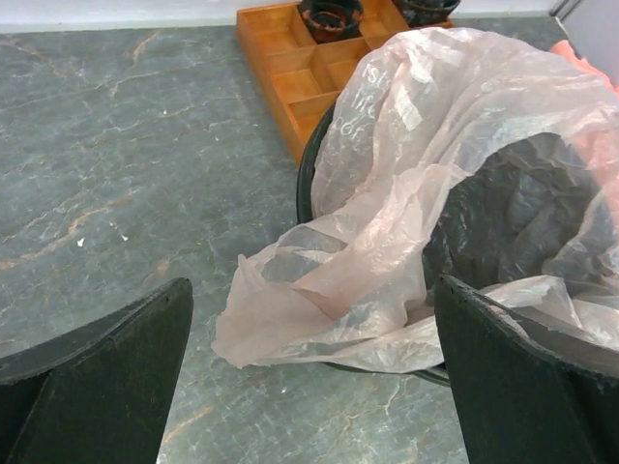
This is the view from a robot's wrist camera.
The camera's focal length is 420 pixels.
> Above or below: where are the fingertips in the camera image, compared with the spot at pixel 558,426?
above
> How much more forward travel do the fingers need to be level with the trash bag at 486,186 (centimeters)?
19.3 centimeters
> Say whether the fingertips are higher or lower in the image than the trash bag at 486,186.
lower
